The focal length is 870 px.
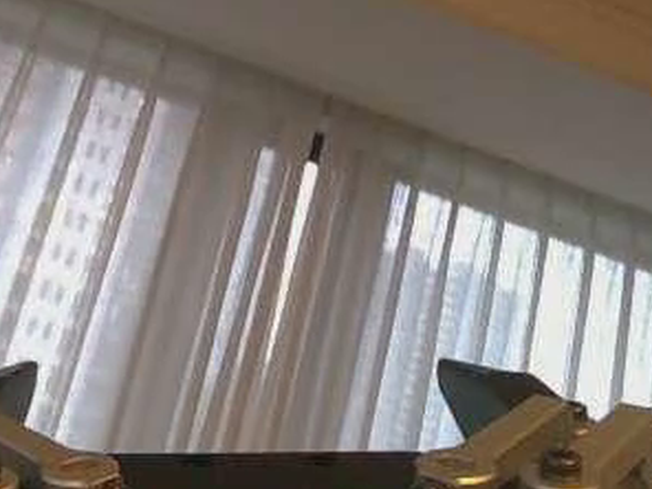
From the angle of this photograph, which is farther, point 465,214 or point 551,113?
point 465,214

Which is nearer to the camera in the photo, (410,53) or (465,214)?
(410,53)

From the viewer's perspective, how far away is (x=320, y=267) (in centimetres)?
283.5

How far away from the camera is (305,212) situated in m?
2.844

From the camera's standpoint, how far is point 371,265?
114.58 inches

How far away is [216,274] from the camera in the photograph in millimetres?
2672

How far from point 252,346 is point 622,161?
1213mm

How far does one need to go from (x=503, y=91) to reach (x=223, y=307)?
3.369 ft

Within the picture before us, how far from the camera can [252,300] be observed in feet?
8.882

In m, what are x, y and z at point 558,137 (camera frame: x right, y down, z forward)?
(0.651, -0.309, 2.579)

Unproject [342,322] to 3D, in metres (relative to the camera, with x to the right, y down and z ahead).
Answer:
(0.043, 0.246, 2.837)

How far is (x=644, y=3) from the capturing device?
2176mm

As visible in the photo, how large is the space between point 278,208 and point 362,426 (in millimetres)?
729

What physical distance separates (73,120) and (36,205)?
29.5 centimetres

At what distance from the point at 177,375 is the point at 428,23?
4.070 ft

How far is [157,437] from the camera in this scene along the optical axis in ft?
8.131

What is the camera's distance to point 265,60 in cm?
253.3

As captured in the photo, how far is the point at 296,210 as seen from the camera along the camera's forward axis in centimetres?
283.0

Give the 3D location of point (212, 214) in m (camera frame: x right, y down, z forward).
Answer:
(-0.358, -0.094, 2.698)

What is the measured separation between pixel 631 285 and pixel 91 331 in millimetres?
1920
